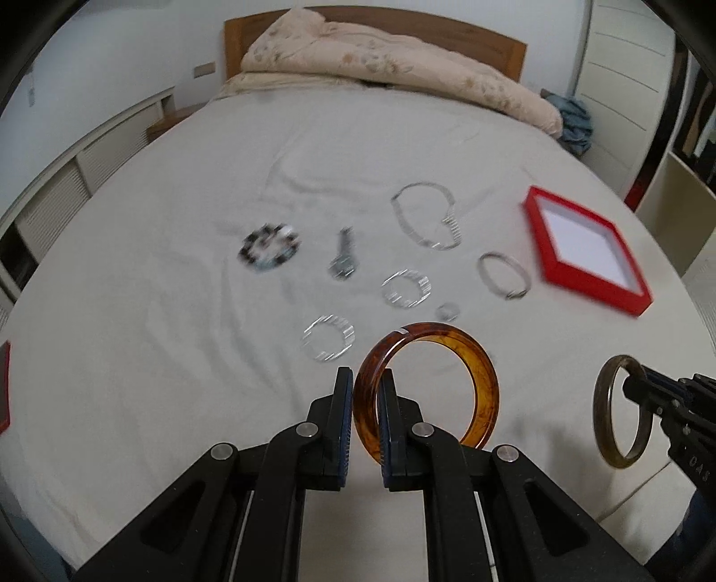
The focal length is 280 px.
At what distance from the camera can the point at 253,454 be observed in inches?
2.64

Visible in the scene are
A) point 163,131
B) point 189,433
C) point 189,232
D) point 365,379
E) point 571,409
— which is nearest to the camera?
point 365,379

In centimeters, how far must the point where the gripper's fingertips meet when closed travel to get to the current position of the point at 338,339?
10.1

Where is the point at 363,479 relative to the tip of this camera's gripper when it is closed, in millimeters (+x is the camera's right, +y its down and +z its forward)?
(0, 86, 32)

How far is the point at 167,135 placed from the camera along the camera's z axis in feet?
2.10

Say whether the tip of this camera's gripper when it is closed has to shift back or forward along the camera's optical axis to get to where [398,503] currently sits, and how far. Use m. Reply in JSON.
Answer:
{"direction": "forward", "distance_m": 0.022}

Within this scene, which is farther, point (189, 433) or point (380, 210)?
point (380, 210)

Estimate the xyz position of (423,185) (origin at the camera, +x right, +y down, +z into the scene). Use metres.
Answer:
(0.093, -0.188, 0.399)

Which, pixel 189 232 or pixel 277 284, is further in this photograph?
pixel 189 232

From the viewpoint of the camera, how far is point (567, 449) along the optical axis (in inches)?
6.73

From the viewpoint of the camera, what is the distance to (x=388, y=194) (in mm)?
371

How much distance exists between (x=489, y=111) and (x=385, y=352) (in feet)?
4.67

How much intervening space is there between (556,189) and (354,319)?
0.59 m

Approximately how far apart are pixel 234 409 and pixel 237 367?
36 millimetres

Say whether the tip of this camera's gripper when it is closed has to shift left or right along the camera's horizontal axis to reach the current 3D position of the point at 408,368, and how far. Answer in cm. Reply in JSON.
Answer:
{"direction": "right", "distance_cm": 3.6}

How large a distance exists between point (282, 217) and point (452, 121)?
0.73 metres

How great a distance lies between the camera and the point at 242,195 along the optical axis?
0.35m

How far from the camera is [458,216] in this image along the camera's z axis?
35.3cm

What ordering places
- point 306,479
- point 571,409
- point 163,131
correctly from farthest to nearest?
1. point 163,131
2. point 571,409
3. point 306,479

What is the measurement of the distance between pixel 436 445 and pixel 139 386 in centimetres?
25.2

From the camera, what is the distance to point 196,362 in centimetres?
20.3

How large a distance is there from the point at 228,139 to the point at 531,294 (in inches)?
27.66

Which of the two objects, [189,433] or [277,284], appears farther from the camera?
[277,284]

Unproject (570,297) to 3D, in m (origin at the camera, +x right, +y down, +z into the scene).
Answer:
(0.262, -0.009, 0.280)

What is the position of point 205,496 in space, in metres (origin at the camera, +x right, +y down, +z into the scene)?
(-0.037, 0.045, 0.045)

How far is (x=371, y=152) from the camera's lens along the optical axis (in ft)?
1.53

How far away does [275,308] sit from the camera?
0.795 feet
